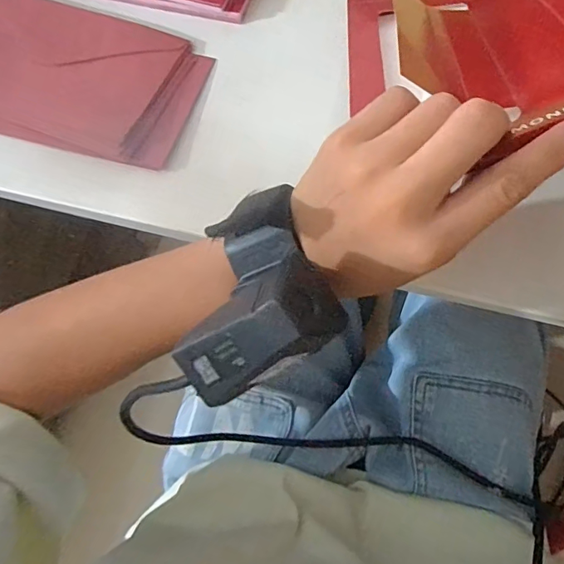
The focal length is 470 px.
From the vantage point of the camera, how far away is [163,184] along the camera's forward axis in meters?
0.313

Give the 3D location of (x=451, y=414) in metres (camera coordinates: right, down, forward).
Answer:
(0.134, 0.097, 0.364)

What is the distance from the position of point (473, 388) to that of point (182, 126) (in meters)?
0.288

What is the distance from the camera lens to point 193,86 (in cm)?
32.7

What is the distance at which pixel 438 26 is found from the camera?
0.844ft

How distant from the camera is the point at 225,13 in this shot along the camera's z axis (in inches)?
12.86

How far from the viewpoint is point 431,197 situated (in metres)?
0.157

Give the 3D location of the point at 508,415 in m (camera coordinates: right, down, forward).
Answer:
(0.178, 0.100, 0.358)

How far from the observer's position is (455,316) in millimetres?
360

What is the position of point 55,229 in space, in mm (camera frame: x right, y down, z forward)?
(-262, -72, 617)

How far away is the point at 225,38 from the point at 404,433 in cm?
32.1

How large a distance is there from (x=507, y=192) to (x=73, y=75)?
12.41 inches

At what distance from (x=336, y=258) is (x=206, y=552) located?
198 mm

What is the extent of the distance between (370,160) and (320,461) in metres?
0.265

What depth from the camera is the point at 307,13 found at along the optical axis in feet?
1.076

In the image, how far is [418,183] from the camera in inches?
6.11

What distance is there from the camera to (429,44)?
0.253 m
